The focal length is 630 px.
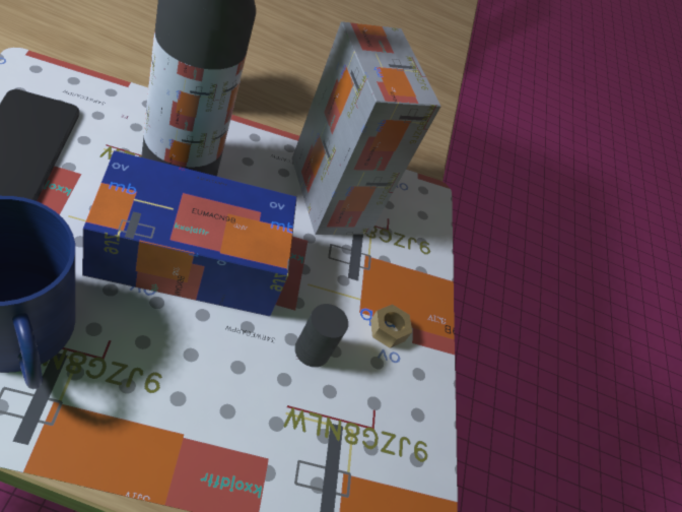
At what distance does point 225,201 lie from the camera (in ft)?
1.751

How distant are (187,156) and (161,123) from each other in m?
0.038

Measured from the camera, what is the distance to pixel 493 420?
5.274ft

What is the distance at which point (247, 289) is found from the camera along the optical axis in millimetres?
524

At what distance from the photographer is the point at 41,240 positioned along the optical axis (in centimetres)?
46.8

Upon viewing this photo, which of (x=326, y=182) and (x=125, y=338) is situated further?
(x=326, y=182)

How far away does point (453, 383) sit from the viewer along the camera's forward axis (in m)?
0.576

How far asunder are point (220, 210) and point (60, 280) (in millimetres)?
154

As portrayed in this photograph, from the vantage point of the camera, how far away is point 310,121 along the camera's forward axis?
2.080 feet

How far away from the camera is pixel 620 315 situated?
1.991m

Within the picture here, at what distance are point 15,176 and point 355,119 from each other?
304mm

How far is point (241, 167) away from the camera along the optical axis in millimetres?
655

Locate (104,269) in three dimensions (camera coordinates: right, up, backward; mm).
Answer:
(-195, -11, -512)

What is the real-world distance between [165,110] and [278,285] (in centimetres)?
17.8

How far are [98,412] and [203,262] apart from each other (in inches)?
5.36

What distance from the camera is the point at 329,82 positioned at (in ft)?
1.926

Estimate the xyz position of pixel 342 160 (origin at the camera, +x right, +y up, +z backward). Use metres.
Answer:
(0.001, 0.085, -0.565)

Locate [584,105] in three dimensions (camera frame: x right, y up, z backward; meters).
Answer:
(1.013, 0.630, -2.709)

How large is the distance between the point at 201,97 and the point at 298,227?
0.169 metres

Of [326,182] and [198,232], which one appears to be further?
[326,182]
